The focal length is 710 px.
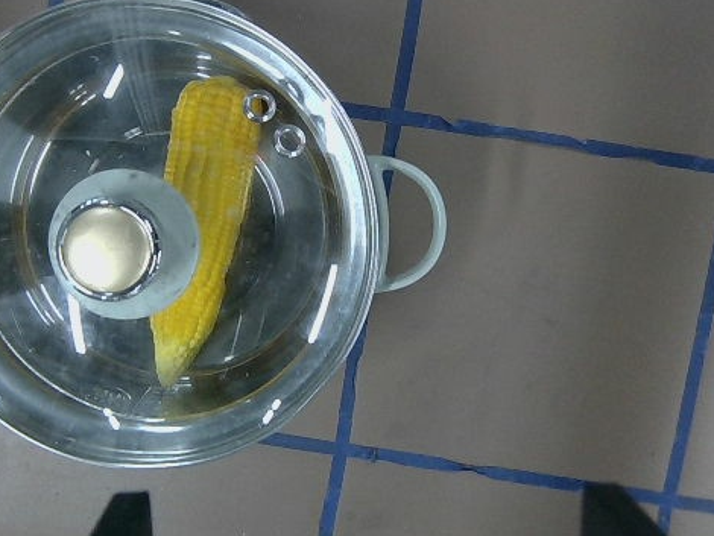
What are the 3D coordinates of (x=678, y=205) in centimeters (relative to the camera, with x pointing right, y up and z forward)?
(22.1, 4.3, 50.1)

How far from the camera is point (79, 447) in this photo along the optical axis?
36.7 centimetres

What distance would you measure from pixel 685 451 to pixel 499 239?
20.3 cm

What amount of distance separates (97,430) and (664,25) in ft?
1.452

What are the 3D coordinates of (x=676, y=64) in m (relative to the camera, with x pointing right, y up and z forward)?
(0.217, 0.138, 0.490)

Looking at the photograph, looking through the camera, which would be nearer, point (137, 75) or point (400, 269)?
point (137, 75)

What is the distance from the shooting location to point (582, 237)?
1.642 feet

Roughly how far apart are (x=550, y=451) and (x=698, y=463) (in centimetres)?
10.5

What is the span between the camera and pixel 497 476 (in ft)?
1.696

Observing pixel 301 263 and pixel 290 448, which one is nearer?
pixel 301 263

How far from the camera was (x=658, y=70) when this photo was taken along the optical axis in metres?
0.490

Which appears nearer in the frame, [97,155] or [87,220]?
[87,220]

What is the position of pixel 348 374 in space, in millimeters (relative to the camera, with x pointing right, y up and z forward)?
(-6, -75, 504)

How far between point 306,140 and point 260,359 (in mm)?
128

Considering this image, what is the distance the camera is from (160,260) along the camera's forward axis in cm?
31.4

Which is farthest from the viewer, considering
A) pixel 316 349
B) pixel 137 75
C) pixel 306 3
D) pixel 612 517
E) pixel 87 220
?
pixel 306 3

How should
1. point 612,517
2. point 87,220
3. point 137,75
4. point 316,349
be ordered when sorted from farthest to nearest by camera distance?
point 137,75
point 316,349
point 87,220
point 612,517

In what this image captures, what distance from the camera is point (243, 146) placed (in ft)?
1.296

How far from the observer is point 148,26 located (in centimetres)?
35.1

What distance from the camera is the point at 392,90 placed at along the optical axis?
1.582 feet

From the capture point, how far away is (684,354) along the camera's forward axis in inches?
20.22

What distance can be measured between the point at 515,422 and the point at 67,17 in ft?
1.273

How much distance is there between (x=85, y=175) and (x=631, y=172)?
365 mm
